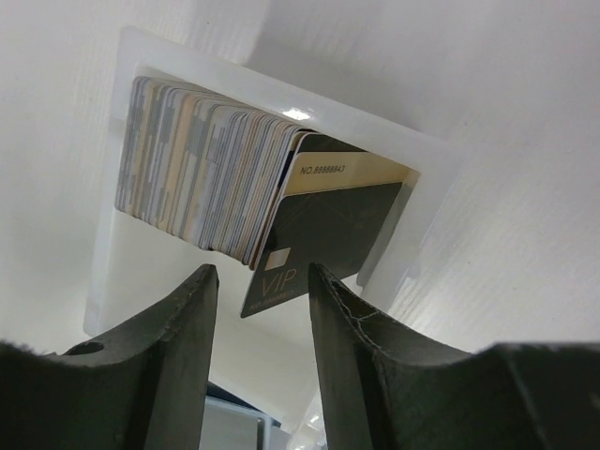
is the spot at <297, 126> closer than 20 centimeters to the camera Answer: yes
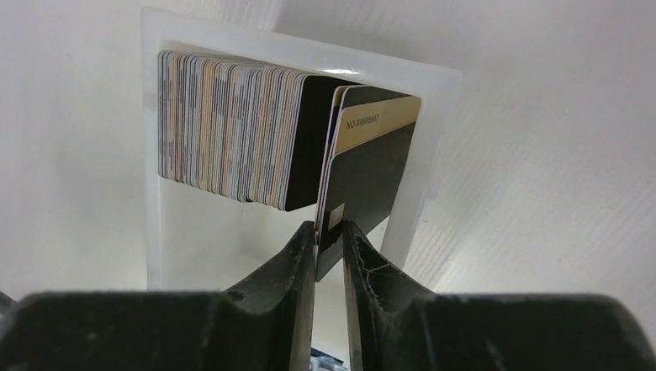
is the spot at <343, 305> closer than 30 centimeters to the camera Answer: yes
